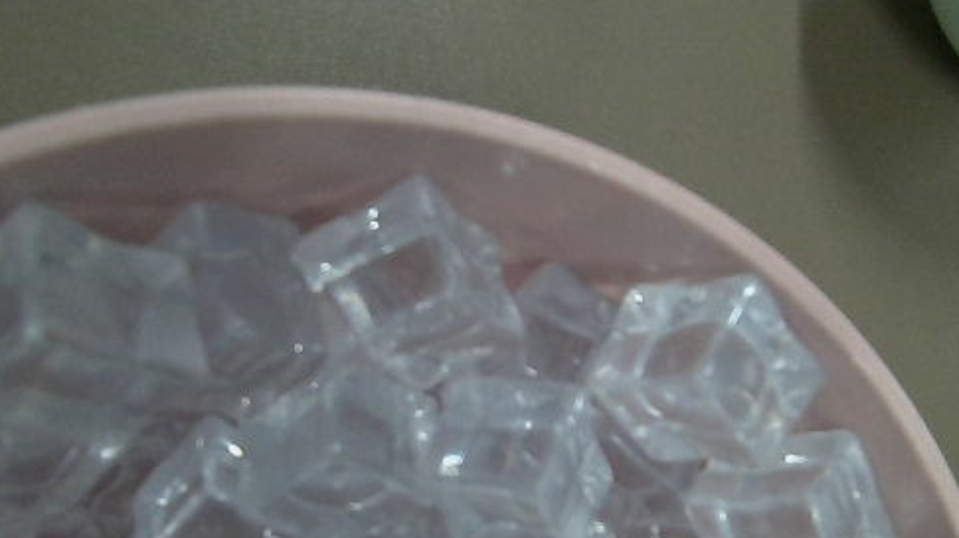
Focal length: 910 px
Suppose you stand behind the camera facing the same way. Which shoulder, right or left, is the ice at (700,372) farther from?
A. right
B. left
B.
Would turning the camera left reduce the error in centring the ice?
A. no
B. yes
A.
